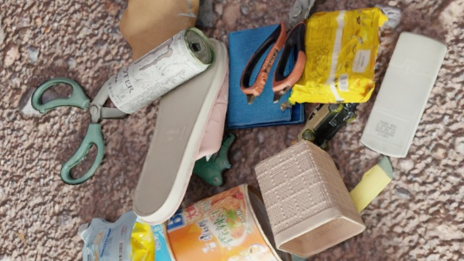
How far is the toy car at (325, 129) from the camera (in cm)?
99.5
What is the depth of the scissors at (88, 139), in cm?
117.7
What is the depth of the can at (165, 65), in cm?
104.4
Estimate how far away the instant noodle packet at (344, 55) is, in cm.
97.5
